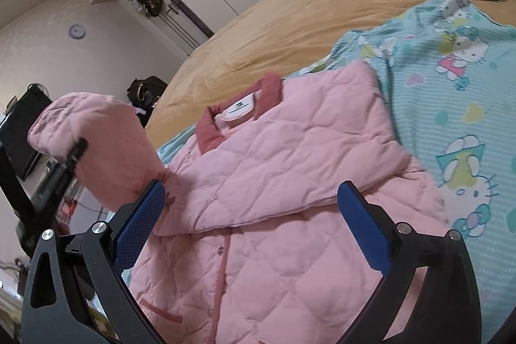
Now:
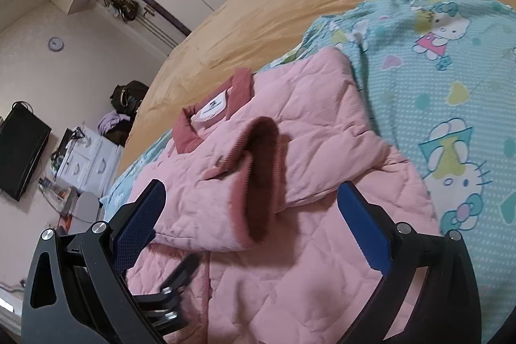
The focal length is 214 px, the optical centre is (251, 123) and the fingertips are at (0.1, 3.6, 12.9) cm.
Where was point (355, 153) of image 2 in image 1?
[380, 160]
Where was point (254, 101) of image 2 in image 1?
[284, 106]
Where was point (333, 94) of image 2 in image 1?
[363, 105]
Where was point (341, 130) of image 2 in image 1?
[368, 138]
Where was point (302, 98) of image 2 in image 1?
[335, 107]
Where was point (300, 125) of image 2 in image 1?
[331, 132]
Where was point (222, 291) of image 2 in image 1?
[238, 287]
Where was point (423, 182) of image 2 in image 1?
[438, 190]
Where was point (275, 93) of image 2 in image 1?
[308, 99]
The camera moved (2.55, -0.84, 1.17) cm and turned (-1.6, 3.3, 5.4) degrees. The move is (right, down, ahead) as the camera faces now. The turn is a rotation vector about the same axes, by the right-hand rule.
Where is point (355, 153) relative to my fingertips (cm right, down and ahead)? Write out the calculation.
Same point in image 1: (380, 160)
Lens distortion: too large to triangulate
Estimated depth ≈ 18.2 cm
Right of the camera ≈ 9.6 cm
Down from the camera ≈ 2.8 cm
From the fingertips = (right, down, depth) - fingertips = (9.6, 2.8, 18.2) - (0.1, 3.6, 12.9) = (9.5, -0.8, 5.3) cm
Between the fingers? no
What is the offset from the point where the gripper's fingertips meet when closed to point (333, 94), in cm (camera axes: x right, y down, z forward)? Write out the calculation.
Same point in image 1: (363, 105)
Lens distortion: too large to triangulate
Estimated depth ≈ 22.9 cm
Right of the camera ≈ 9.3 cm
Down from the camera ≈ -3.3 cm
From the fingertips = (right, down, depth) - fingertips = (9.3, -3.3, 22.9) - (0.1, 3.6, 12.9) = (9.2, -6.9, 10.0) cm
Between the fingers? no
